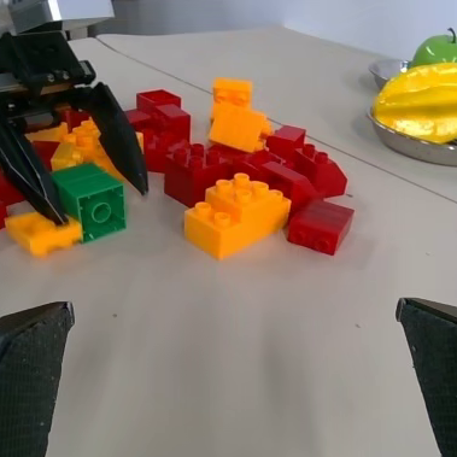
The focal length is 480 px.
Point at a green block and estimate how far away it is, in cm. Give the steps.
Location: (91, 193)
Edge pixels: (82, 165), (106, 235)
Span in the image = √((106 − 82)² + (235 − 165)²) = 74 px
Physical span ≈ 4.4 cm
Distance = focal length × physical span / span in the image = 480 × 4.4 / 74 = 28.5 cm
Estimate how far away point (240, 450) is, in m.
0.18
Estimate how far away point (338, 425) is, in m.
0.19
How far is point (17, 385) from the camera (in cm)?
7.4
